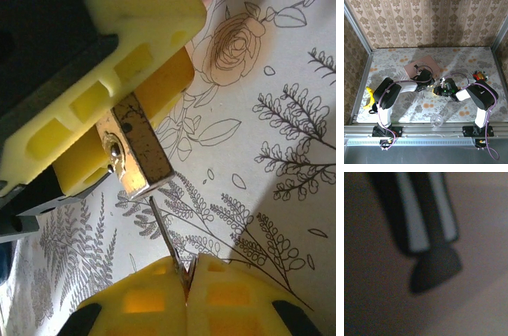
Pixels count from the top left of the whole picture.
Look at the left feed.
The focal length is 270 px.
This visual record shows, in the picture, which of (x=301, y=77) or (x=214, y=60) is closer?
(x=301, y=77)

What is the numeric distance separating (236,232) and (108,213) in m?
0.094

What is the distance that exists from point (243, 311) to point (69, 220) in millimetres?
182

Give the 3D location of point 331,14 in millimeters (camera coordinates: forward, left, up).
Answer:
(71, -44, 42)

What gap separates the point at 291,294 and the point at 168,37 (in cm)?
7.4

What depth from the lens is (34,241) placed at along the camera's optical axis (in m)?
0.292

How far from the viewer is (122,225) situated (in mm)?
150

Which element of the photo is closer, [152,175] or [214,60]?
[152,175]

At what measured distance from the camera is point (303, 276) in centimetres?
7.1

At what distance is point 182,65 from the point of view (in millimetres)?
88

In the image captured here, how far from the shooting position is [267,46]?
0.283 feet

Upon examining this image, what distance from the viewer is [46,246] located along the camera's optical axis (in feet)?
0.845

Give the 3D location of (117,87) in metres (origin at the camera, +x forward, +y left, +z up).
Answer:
(0.059, 0.011, 0.017)

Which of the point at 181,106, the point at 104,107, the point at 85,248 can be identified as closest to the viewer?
the point at 104,107

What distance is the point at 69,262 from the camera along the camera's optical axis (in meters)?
0.207

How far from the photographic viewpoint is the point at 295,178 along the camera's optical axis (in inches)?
2.97

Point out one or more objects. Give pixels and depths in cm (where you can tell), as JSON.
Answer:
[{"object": "small brass padlock", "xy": [140, 150], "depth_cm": 6.6}, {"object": "table", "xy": [321, 182], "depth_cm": 7.0}, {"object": "keyhole", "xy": [114, 148], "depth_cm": 6.8}, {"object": "key", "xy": [167, 238]}]

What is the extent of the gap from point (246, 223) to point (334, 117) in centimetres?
4.0
